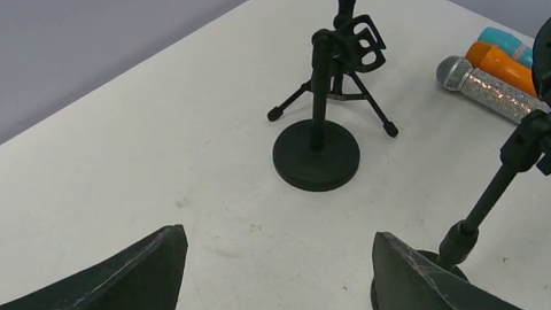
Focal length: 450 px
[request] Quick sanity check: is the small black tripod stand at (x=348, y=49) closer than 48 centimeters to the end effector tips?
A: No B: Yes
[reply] B
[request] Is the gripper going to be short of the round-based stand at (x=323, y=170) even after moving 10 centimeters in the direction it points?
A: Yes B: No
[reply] A
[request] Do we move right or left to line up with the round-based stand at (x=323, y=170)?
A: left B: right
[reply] B
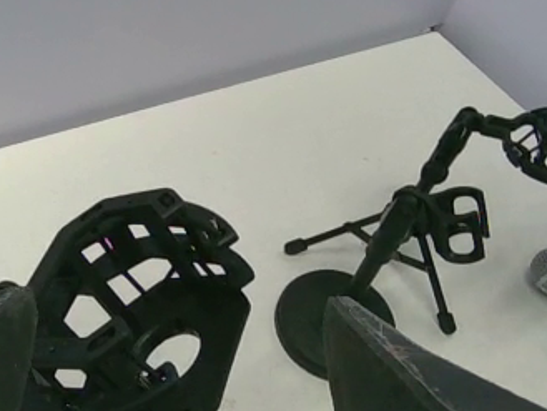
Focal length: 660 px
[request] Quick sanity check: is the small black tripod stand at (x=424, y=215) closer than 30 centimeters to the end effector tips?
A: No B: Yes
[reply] A
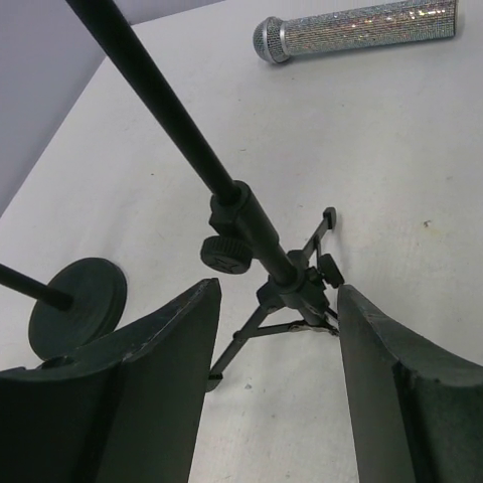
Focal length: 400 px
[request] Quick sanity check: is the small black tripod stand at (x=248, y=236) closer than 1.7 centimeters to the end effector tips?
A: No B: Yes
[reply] A
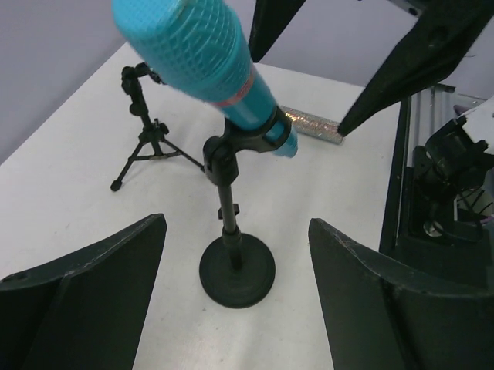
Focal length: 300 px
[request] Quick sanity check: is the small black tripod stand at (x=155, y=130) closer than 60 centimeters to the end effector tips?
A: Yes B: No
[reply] A
